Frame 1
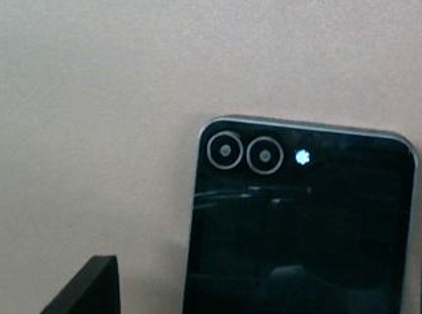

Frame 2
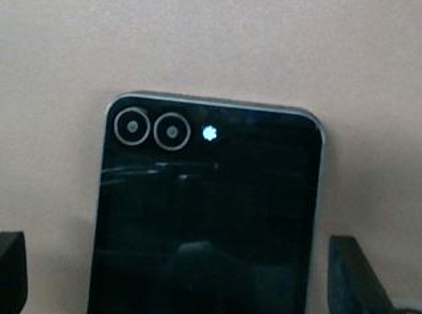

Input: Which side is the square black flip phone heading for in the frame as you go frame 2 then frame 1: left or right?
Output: Right
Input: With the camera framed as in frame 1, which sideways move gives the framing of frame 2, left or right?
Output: Right
